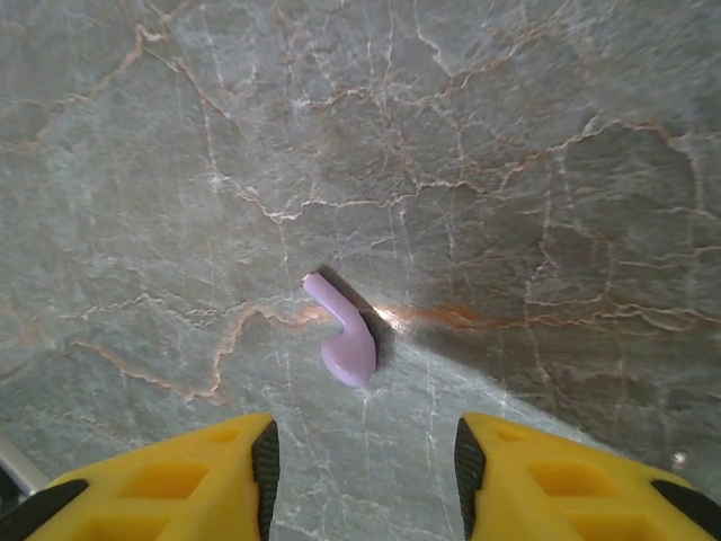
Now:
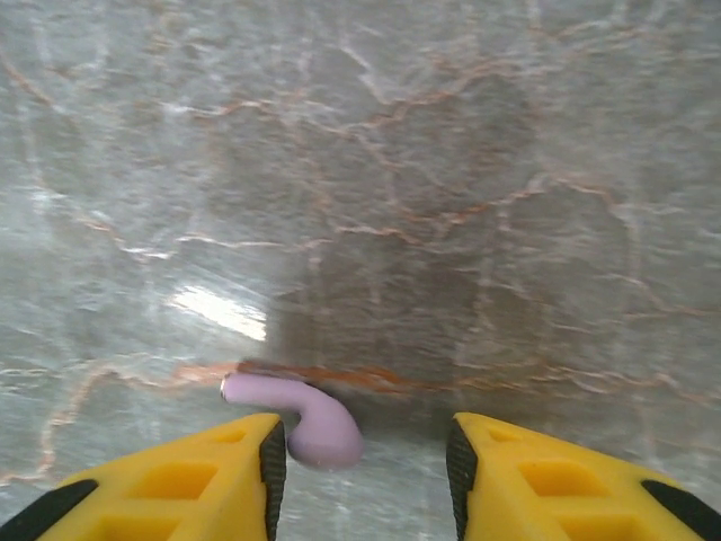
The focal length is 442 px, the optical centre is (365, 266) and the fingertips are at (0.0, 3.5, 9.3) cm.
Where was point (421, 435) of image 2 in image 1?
[497, 370]
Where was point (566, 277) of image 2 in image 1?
[626, 214]
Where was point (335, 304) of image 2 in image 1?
[418, 250]
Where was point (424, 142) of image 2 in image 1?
[486, 103]
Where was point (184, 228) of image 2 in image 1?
[306, 194]
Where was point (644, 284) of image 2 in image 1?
[712, 215]
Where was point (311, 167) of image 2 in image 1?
[396, 135]
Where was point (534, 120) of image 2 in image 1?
[584, 69]
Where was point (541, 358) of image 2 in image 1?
[608, 295]
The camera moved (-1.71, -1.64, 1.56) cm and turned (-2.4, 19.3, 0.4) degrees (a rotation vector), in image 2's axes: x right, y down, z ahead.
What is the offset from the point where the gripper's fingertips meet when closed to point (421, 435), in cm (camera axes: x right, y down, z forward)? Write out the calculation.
Match in image 1: (497, 370)
Lens distortion: small
Corrected for the turn = (497, 370) rotated by (2.4, -19.3, -0.4) degrees = (345, 346)
Disparity in y = 346 − 435 = -89 px
Pixels from centre = 346 − 266 = 80 px
Depth = (focal length × move down − pixels from centre × move ahead) / disparity = (442 × (-1.64) − 80 × 1.56) / (-89) = (-724.88 − 124.8) / (-89) = -849.68 / (-89) = 9.5 cm
Right of the camera = (x − centre x) × depth / focal length = (421 − 365) × 9.5 / 442 = 1.2 cm
Down from the camera = (y − centre y) × depth / focal length = (435 − 266) × 9.5 / 442 = 3.6 cm
Offset = (right, down, depth) − fingertips = (1.2, 3.6, 9.5) − (0.0, 3.5, 9.3) = (1.2, 0.1, 0.2) cm
Between the fingers? yes
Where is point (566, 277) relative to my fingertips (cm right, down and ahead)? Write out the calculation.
Match in image 1: (626, 214)
Lens distortion: small
Corrected for the turn = (626, 214) rotated by (2.4, -19.3, -0.4) degrees = (453, 201)
Disparity in x = 453 − 566 = -113 px
Pixels from centre = 453 − 365 = 88 px
Depth = (focal length × move right − pixels from centre × move ahead) / disparity = (442 × (-1.71) − 88 × 1.56) / (-113) = (-755.82 − 137.28) / (-113) = -893.1 / (-113) = 7.9 cm
Right of the camera = (x − centre x) × depth / focal length = (566 − 365) × 7.9 / 442 = 3.6 cm
Down from the camera = (y − centre y) × depth / focal length = (277 − 266) × 7.9 / 442 = 0.2 cm
Offset = (right, down, depth) − fingertips = (3.6, 0.2, 7.9) − (0.0, 3.5, 9.3) = (3.6, -3.3, -1.4) cm
Between the fingers? no
